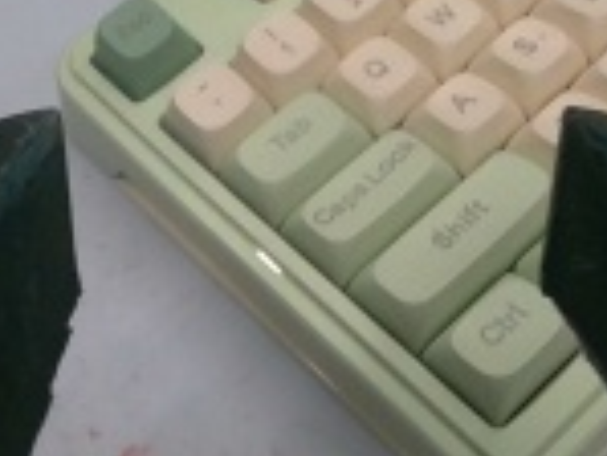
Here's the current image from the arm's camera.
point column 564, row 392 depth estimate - 14.9 centimetres
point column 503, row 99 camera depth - 17.3 centimetres
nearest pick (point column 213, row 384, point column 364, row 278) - Point column 364, row 278
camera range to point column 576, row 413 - 14.7 centimetres
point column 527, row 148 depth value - 16.8 centimetres
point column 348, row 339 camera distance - 16.1 centimetres
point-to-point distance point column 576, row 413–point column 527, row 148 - 5.0 centimetres
